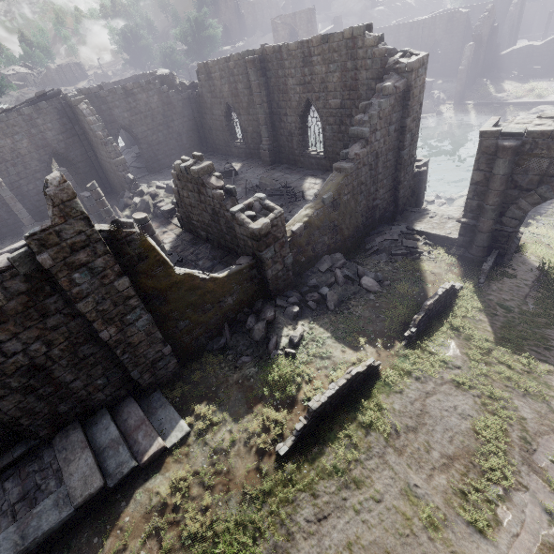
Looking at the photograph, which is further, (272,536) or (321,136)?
(321,136)

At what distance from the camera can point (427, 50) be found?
45.0 meters

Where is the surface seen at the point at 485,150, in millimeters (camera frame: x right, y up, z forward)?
(7999, 4867, 11812)

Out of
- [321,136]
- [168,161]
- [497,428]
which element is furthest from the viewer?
[321,136]

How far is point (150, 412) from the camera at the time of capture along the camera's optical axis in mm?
9209

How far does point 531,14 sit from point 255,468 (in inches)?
3363

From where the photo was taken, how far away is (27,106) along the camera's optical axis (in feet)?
65.4

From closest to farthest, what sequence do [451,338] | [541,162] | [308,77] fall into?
[451,338] < [541,162] < [308,77]

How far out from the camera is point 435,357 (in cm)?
953

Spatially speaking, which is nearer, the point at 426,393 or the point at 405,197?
the point at 426,393

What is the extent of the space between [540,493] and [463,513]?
1.75 m

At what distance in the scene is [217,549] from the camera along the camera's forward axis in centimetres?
611

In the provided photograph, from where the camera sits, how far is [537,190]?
11.4m

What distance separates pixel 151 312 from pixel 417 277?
11.0 m

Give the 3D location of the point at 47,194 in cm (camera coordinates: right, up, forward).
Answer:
(-486, 174, 625)

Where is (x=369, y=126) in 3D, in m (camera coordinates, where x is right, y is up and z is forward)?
(3.97, 6.47, 13.06)

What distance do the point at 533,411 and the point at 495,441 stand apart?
5.01 ft

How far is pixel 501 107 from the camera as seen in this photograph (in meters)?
34.3

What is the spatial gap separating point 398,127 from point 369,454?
548 inches

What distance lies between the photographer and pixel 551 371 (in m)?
8.79

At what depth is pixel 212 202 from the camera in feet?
40.2

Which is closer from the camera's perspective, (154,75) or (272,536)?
(272,536)

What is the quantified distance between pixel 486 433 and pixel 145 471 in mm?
8847
